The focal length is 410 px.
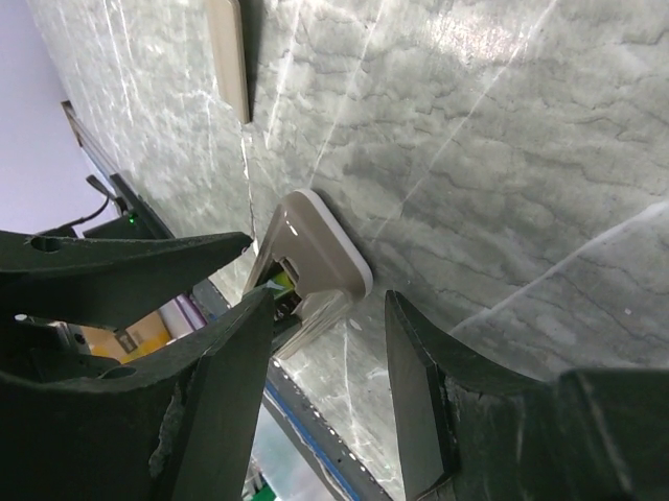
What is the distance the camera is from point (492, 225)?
103mm

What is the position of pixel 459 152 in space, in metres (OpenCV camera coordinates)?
(0.029, -0.024, 0.101)

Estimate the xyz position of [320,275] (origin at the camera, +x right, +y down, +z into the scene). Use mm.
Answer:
(-8, 10, 152)

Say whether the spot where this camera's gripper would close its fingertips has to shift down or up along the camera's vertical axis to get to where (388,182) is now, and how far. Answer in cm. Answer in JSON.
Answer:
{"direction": "up", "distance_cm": 3.9}

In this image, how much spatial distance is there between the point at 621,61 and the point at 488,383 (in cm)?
5.8

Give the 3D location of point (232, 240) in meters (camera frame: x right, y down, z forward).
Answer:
(-0.050, -0.003, 0.187)

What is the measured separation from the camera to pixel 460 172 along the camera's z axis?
0.104 meters

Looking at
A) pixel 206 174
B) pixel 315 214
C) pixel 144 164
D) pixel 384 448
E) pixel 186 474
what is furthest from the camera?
pixel 144 164

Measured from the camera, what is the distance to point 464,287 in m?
0.121

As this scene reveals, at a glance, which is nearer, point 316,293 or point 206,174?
point 316,293

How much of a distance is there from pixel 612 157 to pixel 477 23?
38 millimetres

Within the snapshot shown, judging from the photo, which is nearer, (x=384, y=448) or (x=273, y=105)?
(x=273, y=105)

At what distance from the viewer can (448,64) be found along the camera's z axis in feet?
0.304

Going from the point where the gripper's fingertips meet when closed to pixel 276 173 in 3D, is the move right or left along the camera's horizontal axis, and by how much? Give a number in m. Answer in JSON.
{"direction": "left", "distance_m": 0.024}

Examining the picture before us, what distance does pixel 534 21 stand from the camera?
75 mm

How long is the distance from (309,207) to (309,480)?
36.5 cm

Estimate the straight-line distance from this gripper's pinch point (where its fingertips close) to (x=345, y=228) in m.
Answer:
0.028

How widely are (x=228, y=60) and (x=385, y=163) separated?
0.081m

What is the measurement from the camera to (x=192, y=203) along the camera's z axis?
308 mm

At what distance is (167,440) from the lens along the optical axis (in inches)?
2.51

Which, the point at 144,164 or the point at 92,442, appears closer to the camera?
the point at 92,442

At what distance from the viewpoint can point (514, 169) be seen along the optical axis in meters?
0.092

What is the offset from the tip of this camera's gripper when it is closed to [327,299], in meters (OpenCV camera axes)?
(0.000, 0.001, 0.006)

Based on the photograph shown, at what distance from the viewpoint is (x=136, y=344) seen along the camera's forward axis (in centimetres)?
82.8

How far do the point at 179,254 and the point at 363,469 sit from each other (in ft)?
0.641

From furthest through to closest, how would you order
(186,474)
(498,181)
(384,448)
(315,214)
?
(384,448)
(315,214)
(498,181)
(186,474)

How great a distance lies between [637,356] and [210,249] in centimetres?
15.4
